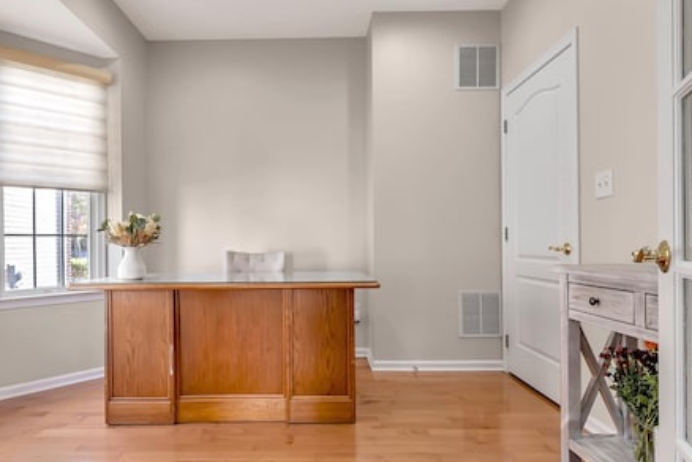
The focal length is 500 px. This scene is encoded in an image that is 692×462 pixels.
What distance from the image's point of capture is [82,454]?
224 cm

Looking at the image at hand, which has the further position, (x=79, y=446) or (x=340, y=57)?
(x=340, y=57)

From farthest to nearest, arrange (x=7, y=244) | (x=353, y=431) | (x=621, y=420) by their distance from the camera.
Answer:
(x=7, y=244) → (x=353, y=431) → (x=621, y=420)

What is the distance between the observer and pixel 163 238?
4.20 m

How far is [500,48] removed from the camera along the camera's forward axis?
392cm

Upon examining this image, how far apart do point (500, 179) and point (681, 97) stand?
117 inches

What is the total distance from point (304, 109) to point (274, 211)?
3.02 feet

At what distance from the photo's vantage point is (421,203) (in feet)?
12.7

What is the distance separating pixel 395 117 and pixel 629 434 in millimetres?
2509

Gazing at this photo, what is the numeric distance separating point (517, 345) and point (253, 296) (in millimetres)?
2016

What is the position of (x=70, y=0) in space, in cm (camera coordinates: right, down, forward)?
(-168, -140, 288)

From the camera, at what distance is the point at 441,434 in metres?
2.61

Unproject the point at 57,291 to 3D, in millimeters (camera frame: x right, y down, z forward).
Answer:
(-2071, 436, 3368)

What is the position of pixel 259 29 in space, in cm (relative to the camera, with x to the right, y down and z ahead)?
(-73, -167, 410)

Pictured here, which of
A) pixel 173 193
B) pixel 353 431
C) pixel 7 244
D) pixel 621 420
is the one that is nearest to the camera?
pixel 621 420

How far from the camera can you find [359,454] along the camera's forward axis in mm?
2328

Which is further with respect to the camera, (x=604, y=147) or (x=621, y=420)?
(x=604, y=147)

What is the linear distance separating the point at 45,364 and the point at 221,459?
1.83 meters

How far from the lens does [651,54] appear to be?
7.46ft

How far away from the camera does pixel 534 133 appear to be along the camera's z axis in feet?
11.0

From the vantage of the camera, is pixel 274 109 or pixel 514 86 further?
pixel 274 109

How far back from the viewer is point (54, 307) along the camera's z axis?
332 cm

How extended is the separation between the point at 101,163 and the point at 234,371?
202cm
